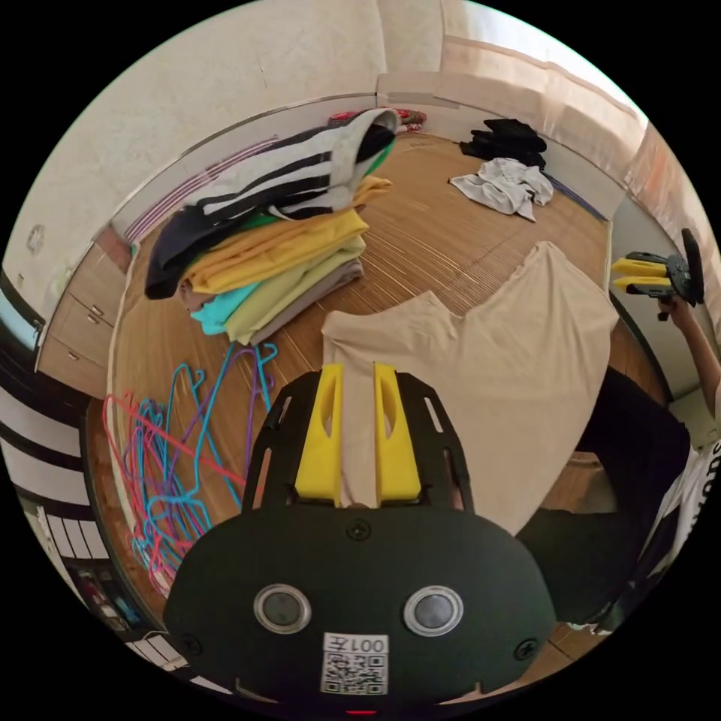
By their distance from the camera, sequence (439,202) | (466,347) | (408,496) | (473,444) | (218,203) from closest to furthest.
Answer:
(408,496) → (218,203) → (473,444) → (466,347) → (439,202)

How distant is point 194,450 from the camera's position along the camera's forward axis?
0.915 feet

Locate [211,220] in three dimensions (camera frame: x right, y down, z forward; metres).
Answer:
(-0.137, -0.131, 0.132)

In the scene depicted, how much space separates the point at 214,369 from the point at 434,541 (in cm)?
41.9

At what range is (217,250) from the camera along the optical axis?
0.177 m

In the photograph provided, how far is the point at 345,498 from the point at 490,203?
0.799 meters

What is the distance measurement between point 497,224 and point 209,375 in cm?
77.0

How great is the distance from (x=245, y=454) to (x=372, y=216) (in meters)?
0.581

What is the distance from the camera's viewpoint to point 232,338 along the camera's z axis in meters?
0.277

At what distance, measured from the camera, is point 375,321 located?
31.1cm

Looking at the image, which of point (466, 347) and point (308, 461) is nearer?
point (308, 461)

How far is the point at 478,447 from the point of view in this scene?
0.748 feet

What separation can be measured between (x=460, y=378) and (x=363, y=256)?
0.998 ft

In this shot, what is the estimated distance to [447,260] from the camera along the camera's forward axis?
1.221 ft

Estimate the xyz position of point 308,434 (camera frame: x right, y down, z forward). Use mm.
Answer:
(-22, 27, 78)

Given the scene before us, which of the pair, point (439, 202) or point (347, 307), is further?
point (439, 202)

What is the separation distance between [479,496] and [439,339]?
22.3 centimetres

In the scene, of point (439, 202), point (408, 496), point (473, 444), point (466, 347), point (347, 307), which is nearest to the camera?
point (408, 496)

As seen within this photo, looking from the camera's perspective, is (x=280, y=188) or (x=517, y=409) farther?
(x=517, y=409)

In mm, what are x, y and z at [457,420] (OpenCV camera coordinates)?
(116, 67, 242)

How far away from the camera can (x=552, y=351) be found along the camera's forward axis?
262mm

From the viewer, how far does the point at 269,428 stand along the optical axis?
8.1 cm

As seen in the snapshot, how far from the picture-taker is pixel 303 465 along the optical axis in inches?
2.67
